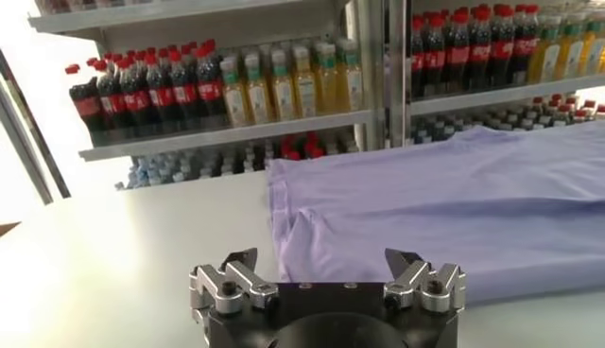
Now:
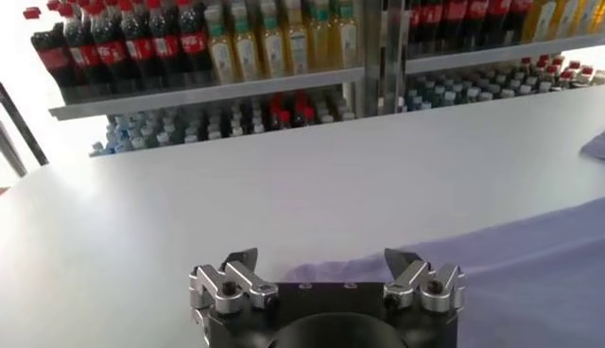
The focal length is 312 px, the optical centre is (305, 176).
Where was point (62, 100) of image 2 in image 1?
[91, 143]
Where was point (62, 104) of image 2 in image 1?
[91, 147]
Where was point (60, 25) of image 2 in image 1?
[95, 78]
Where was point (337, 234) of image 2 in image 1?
[313, 268]
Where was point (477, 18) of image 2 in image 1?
[481, 62]
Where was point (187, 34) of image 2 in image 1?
[204, 83]
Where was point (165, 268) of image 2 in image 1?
[144, 298]
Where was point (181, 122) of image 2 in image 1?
[196, 163]
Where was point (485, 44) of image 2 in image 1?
[492, 86]
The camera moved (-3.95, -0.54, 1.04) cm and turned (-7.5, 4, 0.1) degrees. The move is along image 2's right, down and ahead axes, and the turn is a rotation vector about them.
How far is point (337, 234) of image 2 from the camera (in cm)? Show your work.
Same point in image 1: (313, 268)
Lens distortion: small
Corrected for the turn = (313, 268) rotated by (7.5, -4, -0.1) degrees = (291, 225)
Parallax in x = 291 - 337 = -46 px
Pixels from centre = 291 - 305 = -14 px
Depth = (focal length * move right - pixels from centre * move ahead) / parallax = (312 * (-3.95) - (-14) * 1.04) / (-46) = (-1232.4 - (-14.56)) / (-46) = -1217.84 / (-46) = 26.5 cm
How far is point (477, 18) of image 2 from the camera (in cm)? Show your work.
Same point in image 1: (481, 62)
Lens distortion: small
Corrected for the turn = (481, 62) rotated by (7.5, -4, -0.1) degrees = (462, 18)
Parallax in x = 462 - 477 = -15 px
Pixels from centre = 462 - 305 = 157 px
Depth = (focal length * move right - pixels from centre * move ahead) / parallax = (312 * (-3.95) - 157 * 1.04) / (-15) = (-1232.4 - 163.28) / (-15) = -1395.68 / (-15) = 93.0 cm
